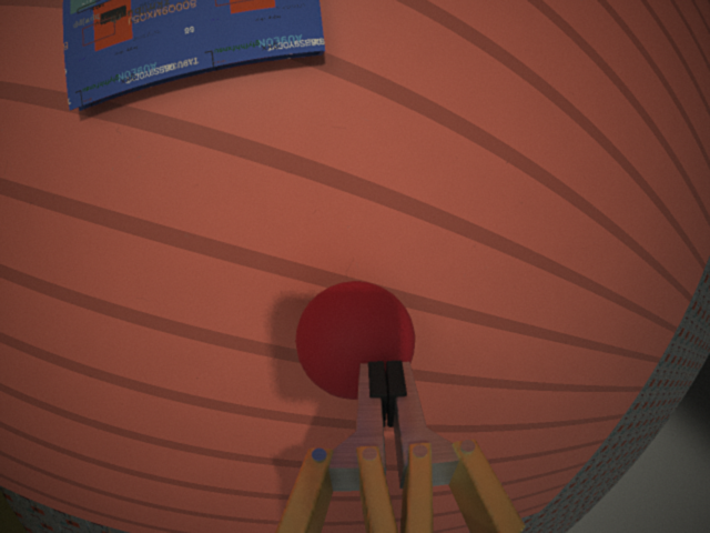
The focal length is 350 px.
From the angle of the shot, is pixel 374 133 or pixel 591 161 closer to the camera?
pixel 374 133

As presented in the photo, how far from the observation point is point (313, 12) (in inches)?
4.74

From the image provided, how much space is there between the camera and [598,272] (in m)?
0.24

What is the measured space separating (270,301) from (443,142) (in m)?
0.12

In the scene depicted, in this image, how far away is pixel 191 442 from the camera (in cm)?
20.0

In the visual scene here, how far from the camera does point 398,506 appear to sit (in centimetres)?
29.2

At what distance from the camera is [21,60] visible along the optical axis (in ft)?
0.31

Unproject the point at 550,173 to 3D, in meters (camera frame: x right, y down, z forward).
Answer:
(0.123, -0.058, 0.190)

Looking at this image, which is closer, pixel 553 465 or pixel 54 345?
pixel 54 345

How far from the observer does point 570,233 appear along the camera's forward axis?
8.36 inches

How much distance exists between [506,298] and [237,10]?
0.22 metres

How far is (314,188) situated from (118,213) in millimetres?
98

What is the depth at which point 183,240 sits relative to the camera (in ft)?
0.50

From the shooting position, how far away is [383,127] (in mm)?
157

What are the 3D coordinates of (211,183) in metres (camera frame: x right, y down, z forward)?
(-0.066, -0.038, 0.148)

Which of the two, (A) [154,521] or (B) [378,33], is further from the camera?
(A) [154,521]

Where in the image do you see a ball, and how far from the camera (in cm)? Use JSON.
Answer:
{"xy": [352, 334], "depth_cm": 13.6}

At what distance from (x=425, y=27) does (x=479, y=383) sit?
0.24 metres
